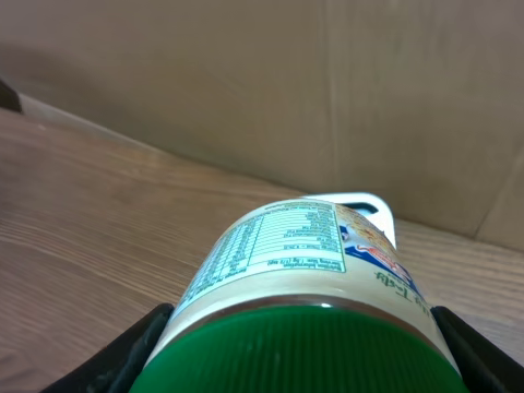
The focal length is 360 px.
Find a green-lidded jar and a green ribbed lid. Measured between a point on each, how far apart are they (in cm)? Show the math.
Green-lidded jar: pixel (300, 318), depth ~ 6.6 cm
Green ribbed lid: pixel (293, 348), depth ~ 6.1 cm
Difference across the image ~ 0.4 cm
Depth difference = 6.6 - 6.1 = 0.5 cm
Total distance = sqrt(difference across the image**2 + depth difference**2) = sqrt(0.4**2 + 0.5**2) = 0.6 cm
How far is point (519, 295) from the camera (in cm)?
30.5
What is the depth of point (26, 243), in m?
0.40
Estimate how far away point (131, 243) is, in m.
0.38
